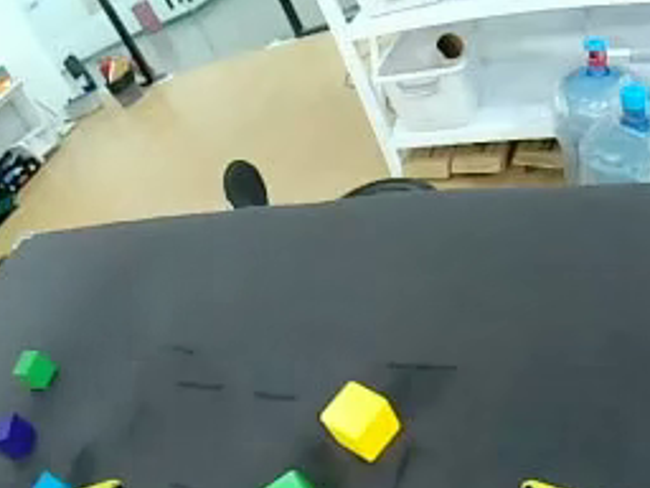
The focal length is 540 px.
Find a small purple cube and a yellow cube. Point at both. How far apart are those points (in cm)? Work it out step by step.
Small purple cube: pixel (11, 433), depth ≈ 42.2 cm
Yellow cube: pixel (361, 420), depth ≈ 29.8 cm
Gap across the image ≈ 32.2 cm
Depth gap = 42.2 − 29.8 = 12.4 cm
Straight-line distance = √(gap across the image² + depth gap²) = √(32.2² + 12.4²) = 34.5 cm
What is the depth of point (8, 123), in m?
4.128
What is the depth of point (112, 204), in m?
2.724
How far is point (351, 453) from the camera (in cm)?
32.2
